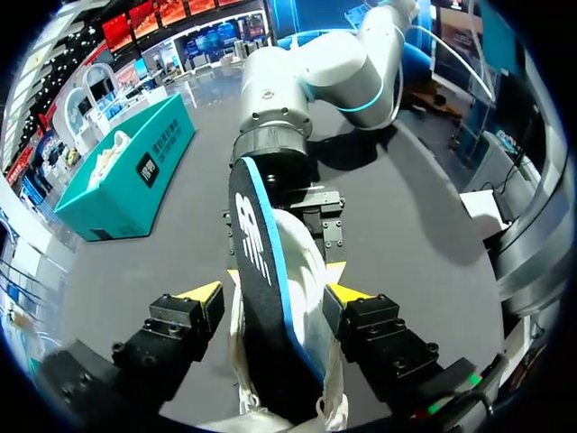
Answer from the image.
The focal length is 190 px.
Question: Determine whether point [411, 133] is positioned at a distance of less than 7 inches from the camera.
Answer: No.

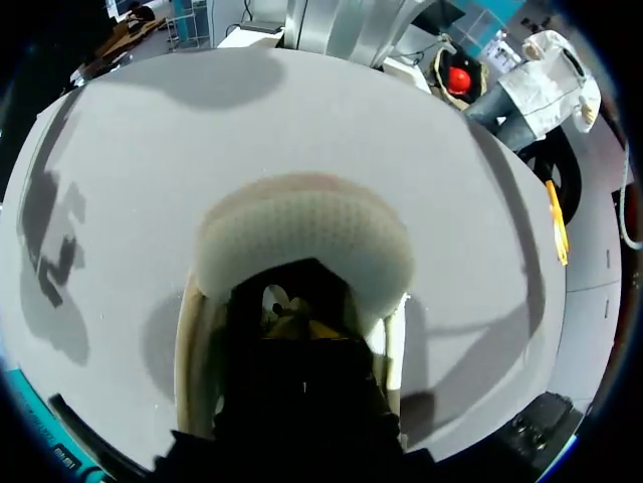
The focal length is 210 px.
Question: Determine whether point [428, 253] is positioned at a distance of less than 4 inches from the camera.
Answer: No.

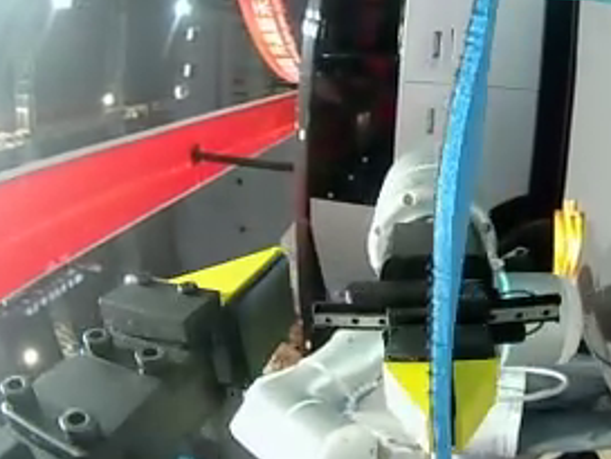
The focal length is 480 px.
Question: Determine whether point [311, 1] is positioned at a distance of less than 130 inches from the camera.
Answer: Yes.

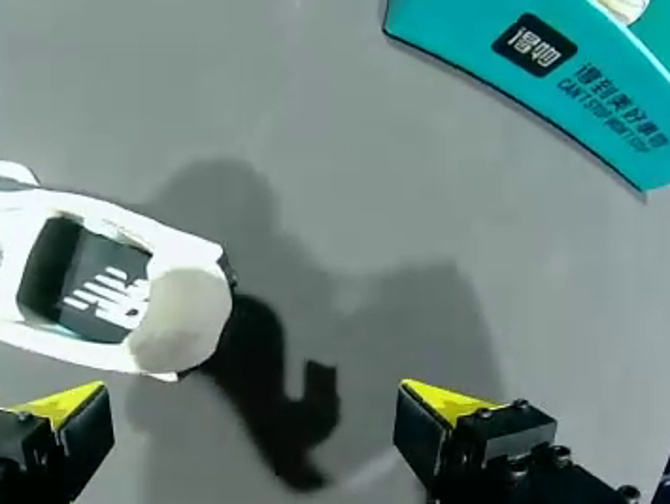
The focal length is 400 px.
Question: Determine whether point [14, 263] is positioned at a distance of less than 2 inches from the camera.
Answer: No.

